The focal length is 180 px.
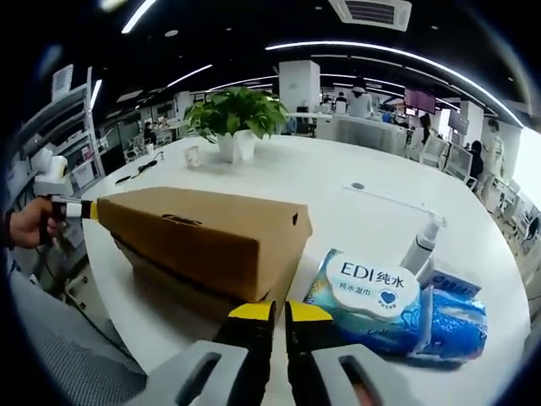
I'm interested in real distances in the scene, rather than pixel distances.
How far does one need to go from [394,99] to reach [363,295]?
6764 millimetres

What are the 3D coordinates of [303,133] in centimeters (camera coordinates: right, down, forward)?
(60.2, -212.0, 408.7)

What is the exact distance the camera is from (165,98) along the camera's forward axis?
4.178 meters

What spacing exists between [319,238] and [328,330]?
0.244m

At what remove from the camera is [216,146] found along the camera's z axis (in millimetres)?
940

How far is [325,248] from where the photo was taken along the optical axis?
291mm

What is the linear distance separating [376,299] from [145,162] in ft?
4.272

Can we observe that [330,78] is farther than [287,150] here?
Yes

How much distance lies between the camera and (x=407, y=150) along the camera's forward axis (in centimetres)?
214.3

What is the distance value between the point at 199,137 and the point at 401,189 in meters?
1.550

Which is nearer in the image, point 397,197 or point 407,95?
point 397,197

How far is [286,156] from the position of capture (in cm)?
70.8

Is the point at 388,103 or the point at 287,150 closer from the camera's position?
the point at 287,150

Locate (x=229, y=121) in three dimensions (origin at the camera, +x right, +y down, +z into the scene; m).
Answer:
(-0.152, -0.297, 0.477)

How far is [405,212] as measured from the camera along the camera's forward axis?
0.368 metres

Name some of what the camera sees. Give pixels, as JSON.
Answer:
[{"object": "box", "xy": [203, 233]}]

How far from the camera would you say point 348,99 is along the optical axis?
2063 mm

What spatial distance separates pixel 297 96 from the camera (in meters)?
4.376
